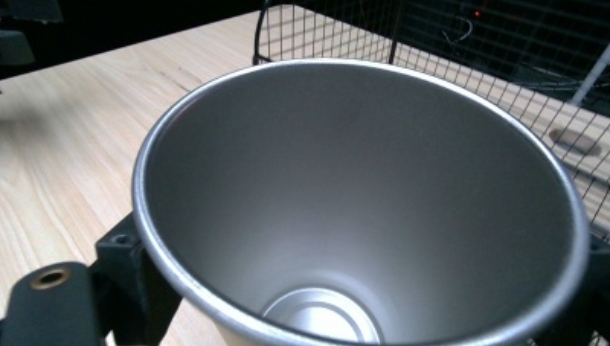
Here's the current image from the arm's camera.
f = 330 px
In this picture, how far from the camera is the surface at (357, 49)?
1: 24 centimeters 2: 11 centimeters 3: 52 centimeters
3
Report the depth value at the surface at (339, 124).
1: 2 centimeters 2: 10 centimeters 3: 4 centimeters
2
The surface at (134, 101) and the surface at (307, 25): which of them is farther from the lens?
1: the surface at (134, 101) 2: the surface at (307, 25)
2
